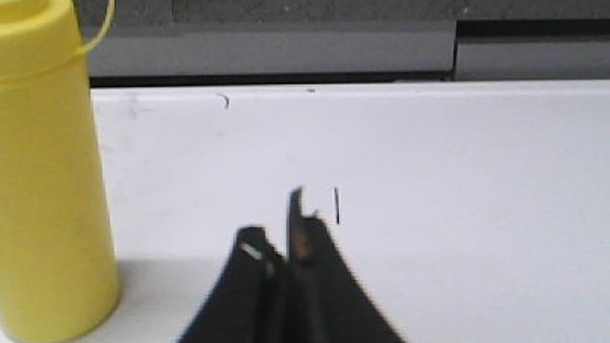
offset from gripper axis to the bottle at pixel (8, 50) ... Left 11.1 centimeters, down 2.5 centimeters
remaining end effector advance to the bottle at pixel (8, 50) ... 18.9 centimeters
